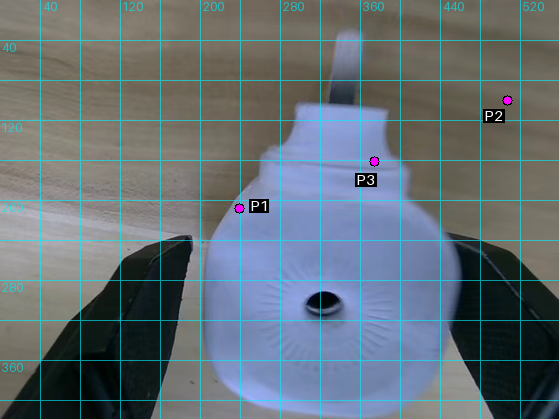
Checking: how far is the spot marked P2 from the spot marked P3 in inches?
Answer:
Approx. 2.2 inches
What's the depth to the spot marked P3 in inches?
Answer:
Approx. 2.9 inches
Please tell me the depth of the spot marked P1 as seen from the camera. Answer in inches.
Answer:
Approx. 3.0 inches
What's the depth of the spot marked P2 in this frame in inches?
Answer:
Approx. 3.9 inches
